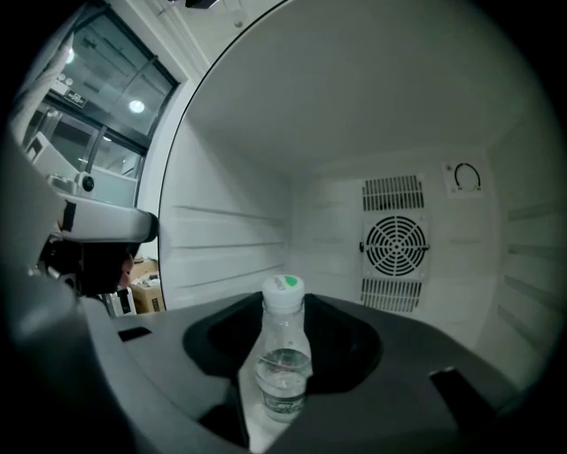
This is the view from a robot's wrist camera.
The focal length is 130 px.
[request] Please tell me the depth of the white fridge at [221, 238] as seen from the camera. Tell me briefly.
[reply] Seen from the camera, the white fridge at [221, 238] lies at a depth of 14.7 centimetres.
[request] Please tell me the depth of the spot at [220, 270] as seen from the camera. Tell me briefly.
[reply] Seen from the camera, the spot at [220, 270] lies at a depth of 14.5 centimetres.
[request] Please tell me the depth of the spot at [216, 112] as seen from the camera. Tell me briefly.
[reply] Seen from the camera, the spot at [216, 112] lies at a depth of 10.2 centimetres.
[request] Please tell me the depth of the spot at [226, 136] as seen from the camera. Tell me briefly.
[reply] Seen from the camera, the spot at [226, 136] lies at a depth of 13.7 centimetres.
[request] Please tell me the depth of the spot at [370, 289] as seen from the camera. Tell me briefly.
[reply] Seen from the camera, the spot at [370, 289] lies at a depth of 17.1 centimetres.
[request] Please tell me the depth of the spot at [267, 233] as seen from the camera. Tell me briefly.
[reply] Seen from the camera, the spot at [267, 233] lies at a depth of 20.8 centimetres.
